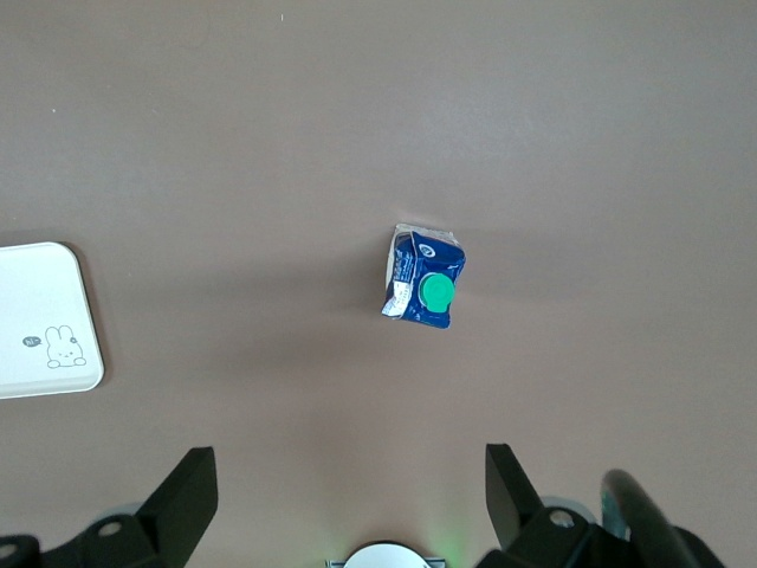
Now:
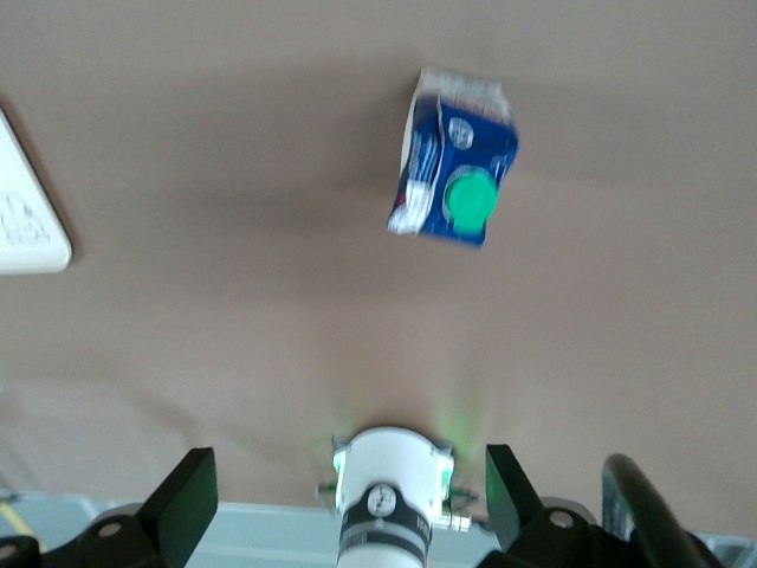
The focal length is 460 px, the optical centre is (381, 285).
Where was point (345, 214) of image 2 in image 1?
[342, 333]
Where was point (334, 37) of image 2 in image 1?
[335, 205]
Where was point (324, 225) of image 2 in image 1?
[324, 343]
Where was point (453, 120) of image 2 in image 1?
[421, 245]
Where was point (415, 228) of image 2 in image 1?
[401, 312]
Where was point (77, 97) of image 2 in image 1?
[139, 249]
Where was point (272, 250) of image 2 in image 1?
[280, 366]
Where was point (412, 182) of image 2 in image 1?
[397, 283]
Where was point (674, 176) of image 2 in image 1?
[587, 292]
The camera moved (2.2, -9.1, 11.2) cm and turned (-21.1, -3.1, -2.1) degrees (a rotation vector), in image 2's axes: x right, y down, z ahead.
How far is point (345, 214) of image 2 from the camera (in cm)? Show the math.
Match in image 1: (342, 333)
Lens distortion: small
Corrected for the turn = (342, 333) rotated by (21.1, 3.1, 2.1) degrees = (368, 160)
Disparity in y = 160 - 214 = -54 px
Pixels from centre = 160 - 285 = -125 px
Depth = (focal length * move down - pixels from centre * move ahead) / disparity = (460 * (-9.1) - (-125) * 11.2) / (-54) = (-4186 - (-1400)) / (-54) = -2786 / (-54) = 51.6 cm
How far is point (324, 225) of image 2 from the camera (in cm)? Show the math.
Match in image 1: (324, 343)
Lens distortion: small
Corrected for the turn = (324, 343) rotated by (21.1, 3.1, 2.1) degrees = (349, 169)
Disparity in y = 169 - 225 = -56 px
Pixels from centre = 169 - 285 = -116 px
Depth = (focal length * move down - pixels from centre * move ahead) / disparity = (460 * (-9.1) - (-116) * 11.2) / (-56) = (-4186 - (-1299.2)) / (-56) = -2886.8 / (-56) = 51.6 cm
